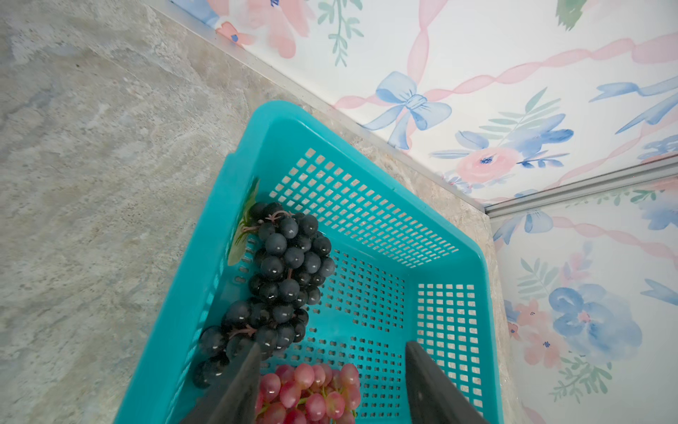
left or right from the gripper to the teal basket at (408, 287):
right
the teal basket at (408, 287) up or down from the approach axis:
down
